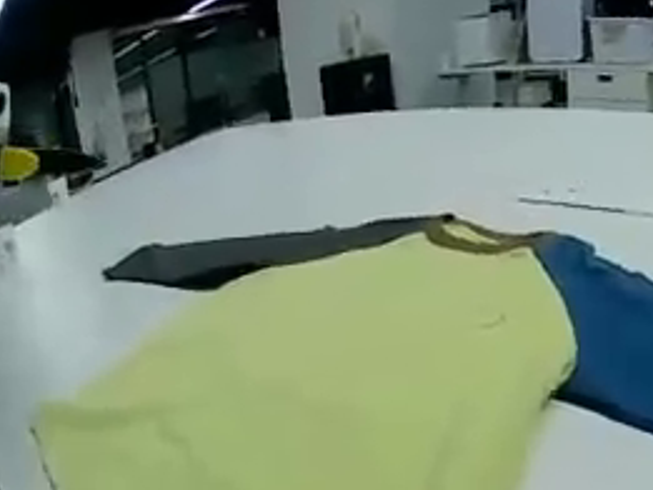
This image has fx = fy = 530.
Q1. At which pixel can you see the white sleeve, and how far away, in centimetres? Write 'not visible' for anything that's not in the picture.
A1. not visible

